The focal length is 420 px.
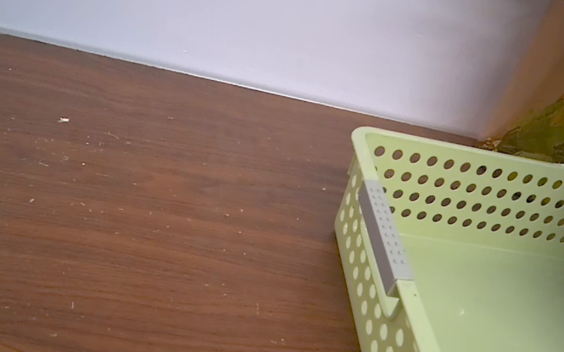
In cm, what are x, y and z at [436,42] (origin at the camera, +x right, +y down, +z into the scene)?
(19.2, -14.9, 56.1)

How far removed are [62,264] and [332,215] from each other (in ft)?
0.724

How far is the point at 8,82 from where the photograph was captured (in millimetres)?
426

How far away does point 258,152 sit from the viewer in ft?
1.429

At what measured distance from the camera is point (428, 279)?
334 millimetres

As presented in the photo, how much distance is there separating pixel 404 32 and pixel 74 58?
389 mm

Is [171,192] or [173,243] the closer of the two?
[173,243]

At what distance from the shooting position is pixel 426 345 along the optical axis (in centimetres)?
17.6

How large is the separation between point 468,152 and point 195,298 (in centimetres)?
23.9

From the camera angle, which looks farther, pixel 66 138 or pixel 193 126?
pixel 193 126

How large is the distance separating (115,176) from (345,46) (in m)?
0.334

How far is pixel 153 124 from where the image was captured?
42.7 cm

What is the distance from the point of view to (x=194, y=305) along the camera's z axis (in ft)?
0.872

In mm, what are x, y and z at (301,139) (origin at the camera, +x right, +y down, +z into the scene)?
(22, -33, 477)

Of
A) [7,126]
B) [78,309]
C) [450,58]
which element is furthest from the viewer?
[450,58]

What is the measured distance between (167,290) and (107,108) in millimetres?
230

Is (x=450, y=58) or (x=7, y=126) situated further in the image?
(x=450, y=58)

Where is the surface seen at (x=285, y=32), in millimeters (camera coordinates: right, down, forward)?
(4, -156, 545)

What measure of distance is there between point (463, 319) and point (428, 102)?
35.6cm

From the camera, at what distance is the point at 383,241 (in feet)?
0.737

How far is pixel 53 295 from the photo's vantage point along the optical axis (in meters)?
0.248

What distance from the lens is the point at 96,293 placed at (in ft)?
0.838

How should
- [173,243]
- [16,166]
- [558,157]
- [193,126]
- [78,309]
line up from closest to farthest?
1. [78,309]
2. [173,243]
3. [16,166]
4. [193,126]
5. [558,157]
